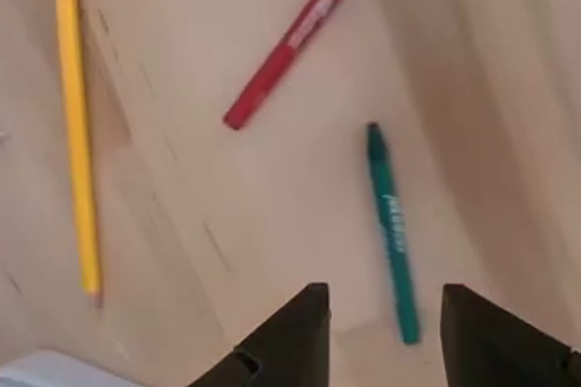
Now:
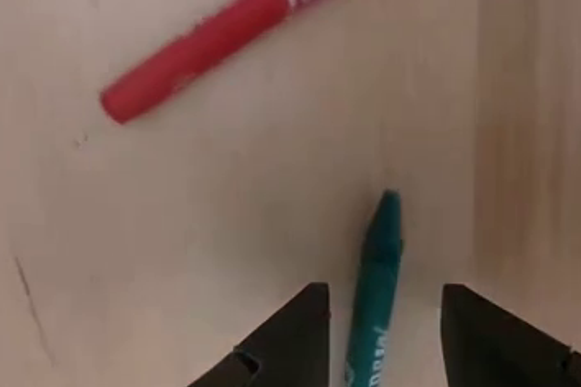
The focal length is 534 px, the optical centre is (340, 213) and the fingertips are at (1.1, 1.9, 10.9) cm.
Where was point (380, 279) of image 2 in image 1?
[382, 170]
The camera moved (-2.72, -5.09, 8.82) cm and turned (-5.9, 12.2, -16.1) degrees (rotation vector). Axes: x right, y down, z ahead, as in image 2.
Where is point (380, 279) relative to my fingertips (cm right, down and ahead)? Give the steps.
Match in image 1: (382, 170)
Lens distortion: small
Without the rotation = (382, 170) rotated by (5.9, -12.2, 16.1) degrees = (287, 112)
Parallax in y = 112 - 279 = -167 px
Pixels from centre = 112 - 213 = -101 px
Depth = (focal length * move down - pixels from centre * move ahead) / parallax = (534 * (-5.09) - (-101) * 8.82) / (-167) = (-2718.06 - (-890.82)) / (-167) = -1827.24 / (-167) = 10.9 cm
Right of the camera = (x - centre x) * depth / focal length = (380 - 340) * 10.9 / 534 = 0.8 cm
Down from the camera = (y - centre y) * depth / focal length = (279 - 213) * 10.9 / 534 = 1.3 cm
From the fingertips = (right, down, depth) - fingertips = (0.8, 1.3, 10.9) - (1.1, 1.9, 10.9) = (-0.3, -0.6, 0.0) cm
Between the fingers? yes
